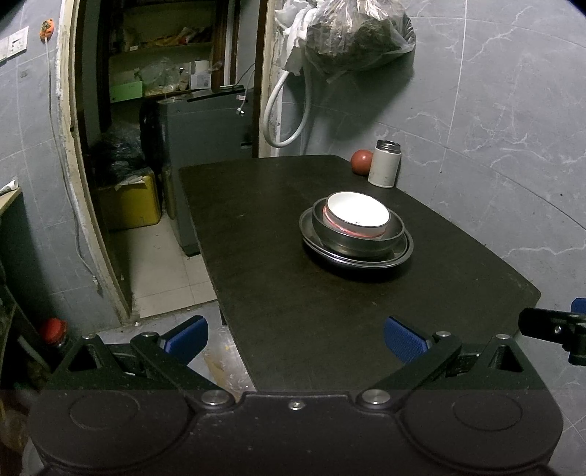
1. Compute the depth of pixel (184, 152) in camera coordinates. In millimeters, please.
1165 millimeters
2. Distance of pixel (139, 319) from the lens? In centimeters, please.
111.5 centimeters
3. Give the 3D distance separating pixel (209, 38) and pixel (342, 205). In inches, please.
80.5 inches
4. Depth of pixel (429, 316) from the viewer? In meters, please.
0.297 meters
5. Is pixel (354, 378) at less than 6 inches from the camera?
Nope
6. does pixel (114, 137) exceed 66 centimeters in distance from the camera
Yep
